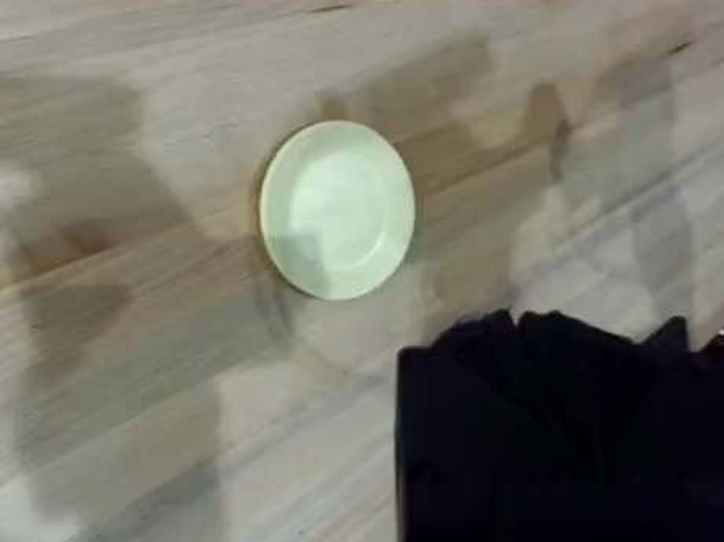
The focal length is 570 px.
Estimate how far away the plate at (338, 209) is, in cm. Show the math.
Real size ≈ 11.6 cm
Edge pixels: (336, 120), (336, 300)
Size in pixels = 300 - 120 = 180 px
Depth = focal length · real size / size in pixels = 570 · 11.6 / 180 = 36.7 cm
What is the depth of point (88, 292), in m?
0.298
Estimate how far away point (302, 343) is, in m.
0.374
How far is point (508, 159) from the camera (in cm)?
46.2
